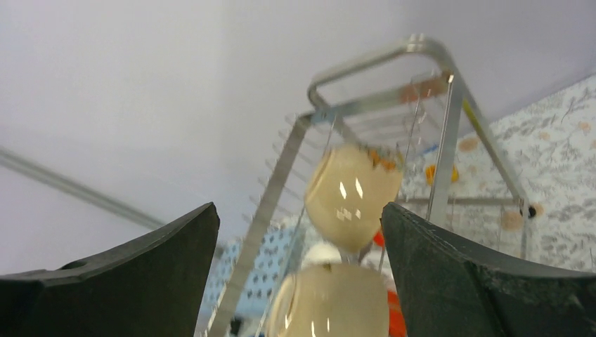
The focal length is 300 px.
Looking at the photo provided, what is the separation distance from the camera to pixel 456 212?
0.623 meters

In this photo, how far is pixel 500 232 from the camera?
548 millimetres

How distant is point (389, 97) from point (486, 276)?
358 millimetres

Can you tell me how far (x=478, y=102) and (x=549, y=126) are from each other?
0.134 metres

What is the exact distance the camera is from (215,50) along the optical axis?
1.839 feet

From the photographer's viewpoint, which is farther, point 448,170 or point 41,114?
point 41,114

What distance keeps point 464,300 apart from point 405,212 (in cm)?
5.1

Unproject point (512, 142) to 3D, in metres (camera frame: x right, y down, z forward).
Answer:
(0.436, -0.060, 0.622)

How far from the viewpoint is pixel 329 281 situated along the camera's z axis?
0.225 meters

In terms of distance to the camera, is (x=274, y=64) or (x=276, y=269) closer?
(x=274, y=64)

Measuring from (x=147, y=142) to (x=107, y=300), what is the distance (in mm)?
747

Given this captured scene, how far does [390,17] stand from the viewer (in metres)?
0.519

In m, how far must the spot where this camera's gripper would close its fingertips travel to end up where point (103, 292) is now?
0.095

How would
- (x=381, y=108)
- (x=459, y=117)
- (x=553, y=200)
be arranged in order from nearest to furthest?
(x=459, y=117) < (x=381, y=108) < (x=553, y=200)

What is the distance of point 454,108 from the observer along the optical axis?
1.056 feet

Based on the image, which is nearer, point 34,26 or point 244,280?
point 244,280

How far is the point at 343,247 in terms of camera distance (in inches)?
10.81

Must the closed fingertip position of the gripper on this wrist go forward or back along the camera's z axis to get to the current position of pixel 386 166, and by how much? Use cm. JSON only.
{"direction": "forward", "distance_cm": 11.0}

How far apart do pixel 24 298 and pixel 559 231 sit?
2.135ft

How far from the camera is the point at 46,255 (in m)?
0.739

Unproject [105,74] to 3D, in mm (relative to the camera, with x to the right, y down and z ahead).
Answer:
(-384, -193, 592)

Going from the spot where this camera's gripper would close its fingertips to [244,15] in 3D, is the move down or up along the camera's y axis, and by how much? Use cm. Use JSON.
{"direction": "up", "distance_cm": 28.4}

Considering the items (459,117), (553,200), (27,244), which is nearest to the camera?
(459,117)

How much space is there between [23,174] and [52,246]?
0.647 ft

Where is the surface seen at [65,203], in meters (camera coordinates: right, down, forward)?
(-0.636, 0.086, 0.812)

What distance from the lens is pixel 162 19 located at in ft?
1.694

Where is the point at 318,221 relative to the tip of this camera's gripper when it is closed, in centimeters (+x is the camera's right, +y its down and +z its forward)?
(1.7, 2.8, 13.8)
